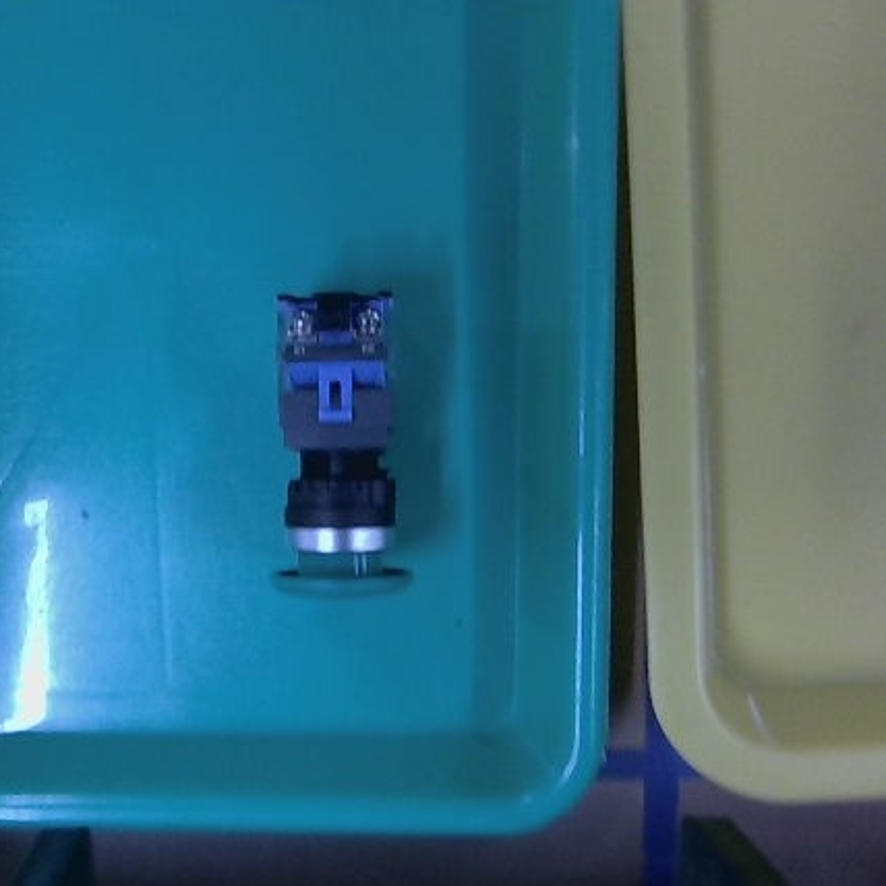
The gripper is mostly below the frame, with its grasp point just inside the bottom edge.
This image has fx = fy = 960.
Please tell me the depth of the button near (338,444) as seen from the camera.
1. 6 inches
2. 9 inches
3. 25 inches
4. 15 inches
Answer: 2
Does the hand's line of travel pass the button near (338,444) at a distance of 1.6 inches or less?
1. No
2. Yes
Answer: 1
